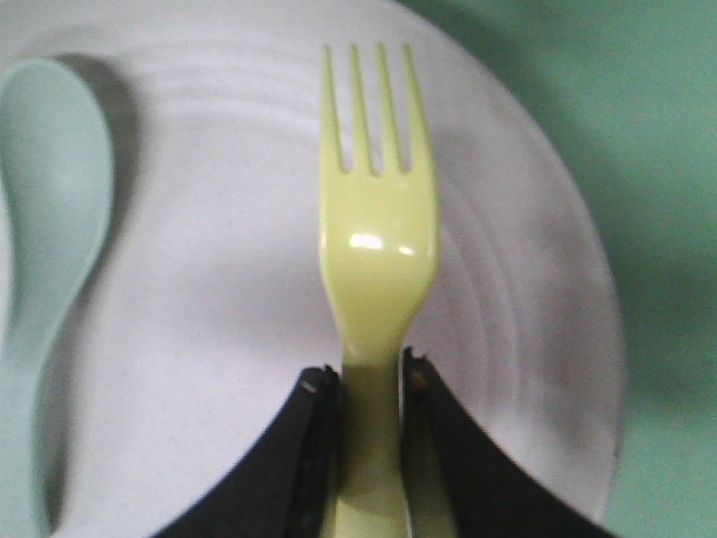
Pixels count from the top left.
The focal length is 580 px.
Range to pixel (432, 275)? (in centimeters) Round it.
11
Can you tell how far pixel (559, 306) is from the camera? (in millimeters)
160
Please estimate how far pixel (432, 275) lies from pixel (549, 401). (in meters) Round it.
0.08
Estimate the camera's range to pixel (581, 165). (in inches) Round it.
6
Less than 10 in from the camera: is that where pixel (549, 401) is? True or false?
true
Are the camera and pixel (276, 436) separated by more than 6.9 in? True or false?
false
